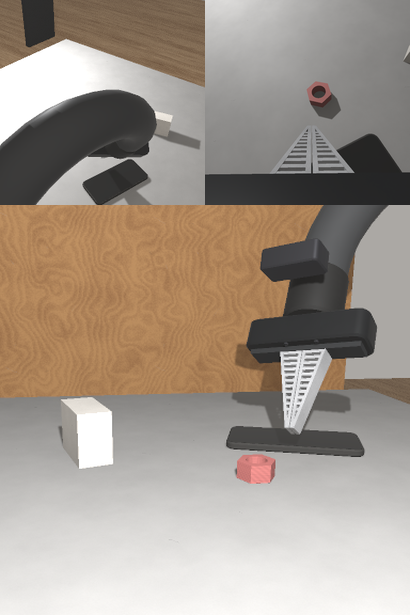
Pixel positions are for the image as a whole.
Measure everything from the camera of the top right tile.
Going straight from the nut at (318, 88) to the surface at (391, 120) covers 10.8 cm.
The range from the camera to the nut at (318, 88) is 20.5 cm.
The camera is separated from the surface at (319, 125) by 19.1 cm.
